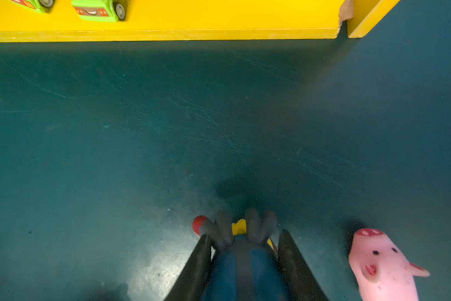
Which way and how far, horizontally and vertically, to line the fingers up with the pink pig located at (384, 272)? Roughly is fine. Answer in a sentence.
Correction is 3 inches right and 1 inch down.

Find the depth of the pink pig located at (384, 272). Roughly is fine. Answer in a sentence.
It's about 4 inches away.

